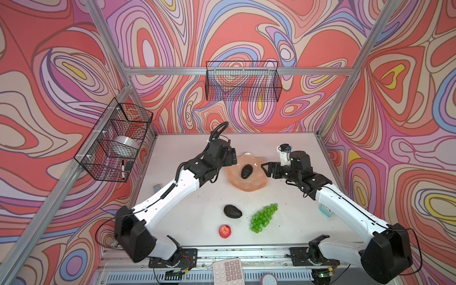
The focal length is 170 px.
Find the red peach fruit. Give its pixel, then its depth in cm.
(225, 230), 78.2 cm
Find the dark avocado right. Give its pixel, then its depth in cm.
(231, 211), 83.0 cm
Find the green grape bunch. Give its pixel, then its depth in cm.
(259, 221), 81.3 cm
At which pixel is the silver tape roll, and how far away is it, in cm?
(125, 140), 75.7 cm
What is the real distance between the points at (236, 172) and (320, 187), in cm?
51.2
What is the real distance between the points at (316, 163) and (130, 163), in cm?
102.7
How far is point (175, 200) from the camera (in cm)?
47.9
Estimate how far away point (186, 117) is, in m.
1.176
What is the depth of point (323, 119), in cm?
120.8
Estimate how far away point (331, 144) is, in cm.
116.1
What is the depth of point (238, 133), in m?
1.282
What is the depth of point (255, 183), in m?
0.975
